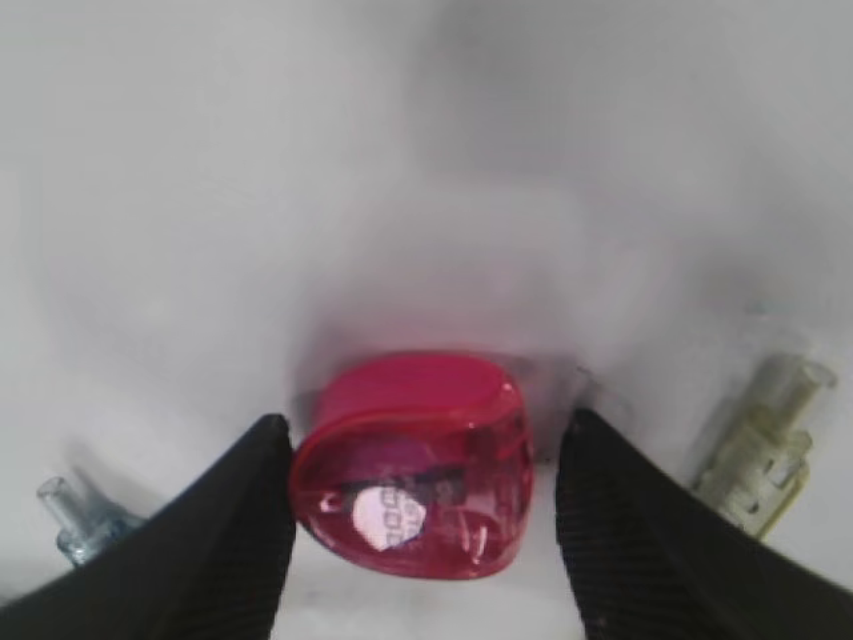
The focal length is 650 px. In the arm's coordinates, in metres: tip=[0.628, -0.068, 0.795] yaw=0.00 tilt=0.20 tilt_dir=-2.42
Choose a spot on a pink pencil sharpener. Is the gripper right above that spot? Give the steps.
Pink pencil sharpener: at (415, 467)
Spot straight below the gripper: (422, 432)
Error right in the picture: about 0.001 m
Error up in the picture: about 0.005 m (as if seen from straight overhead; perspective puts the point's pixel below the landing spot)
Picture right, in the arm's axes = (cos(yaw), sin(yaw)) = (cos(0.00), sin(0.00)) = (1.000, 0.000)
Picture up, in the arm's axes = (-sin(yaw), cos(yaw)) = (0.000, 1.000)
Move = error right * picture right + error up * picture up = 0.001 * (1.000, 0.000) + 0.005 * (0.000, 1.000) = (0.001, 0.005) m
Goal = tip + move = (0.628, -0.068) + (0.001, 0.005) = (0.629, -0.063) m
Length of the move = sqrt(0.001^2 + 0.005^2) = 0.005 m
Lined up (within 0.02 m)? 0.005 < 0.02, so yes
